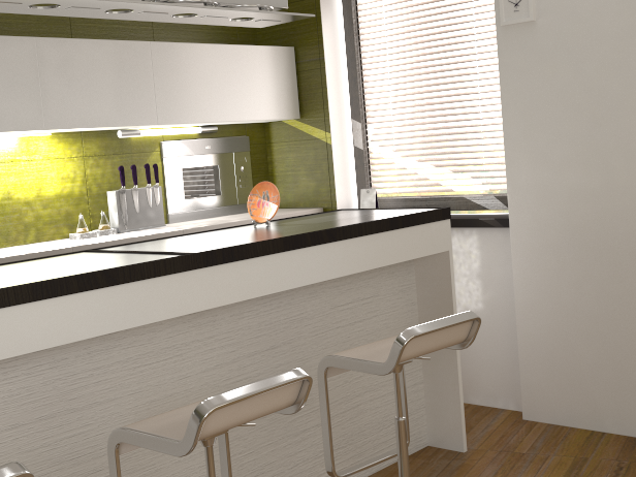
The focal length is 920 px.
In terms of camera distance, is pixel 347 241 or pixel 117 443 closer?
pixel 117 443

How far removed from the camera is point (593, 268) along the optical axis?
424 centimetres

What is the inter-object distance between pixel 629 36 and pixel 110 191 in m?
2.69

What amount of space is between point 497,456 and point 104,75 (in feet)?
8.56

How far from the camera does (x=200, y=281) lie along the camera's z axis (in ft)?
10.1

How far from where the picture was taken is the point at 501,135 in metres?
4.83

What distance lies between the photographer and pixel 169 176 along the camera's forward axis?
523 centimetres

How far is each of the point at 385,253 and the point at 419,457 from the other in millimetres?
1043

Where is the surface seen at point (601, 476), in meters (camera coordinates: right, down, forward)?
(1.18, 0.99, 3.78)

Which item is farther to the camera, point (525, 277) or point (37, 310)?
point (525, 277)

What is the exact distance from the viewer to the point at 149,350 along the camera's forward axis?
3.19 m

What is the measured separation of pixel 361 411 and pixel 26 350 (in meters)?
1.76

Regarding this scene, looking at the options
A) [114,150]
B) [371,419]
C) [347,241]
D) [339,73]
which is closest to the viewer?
[347,241]

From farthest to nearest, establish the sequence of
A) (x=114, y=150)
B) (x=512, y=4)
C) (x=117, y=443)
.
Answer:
(x=114, y=150), (x=512, y=4), (x=117, y=443)

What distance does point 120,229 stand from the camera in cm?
483

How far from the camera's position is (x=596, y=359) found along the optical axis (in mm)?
4290

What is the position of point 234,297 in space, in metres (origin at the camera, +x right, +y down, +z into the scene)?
(-0.29, 0.20, 3.20)

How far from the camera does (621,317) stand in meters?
4.18

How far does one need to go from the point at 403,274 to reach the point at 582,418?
1.14 meters

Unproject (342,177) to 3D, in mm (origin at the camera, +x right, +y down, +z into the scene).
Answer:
(146, -369, 5482)

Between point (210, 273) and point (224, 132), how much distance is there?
2.55 metres

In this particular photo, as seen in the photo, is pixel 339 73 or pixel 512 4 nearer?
pixel 512 4

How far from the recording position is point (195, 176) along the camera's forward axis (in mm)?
5367
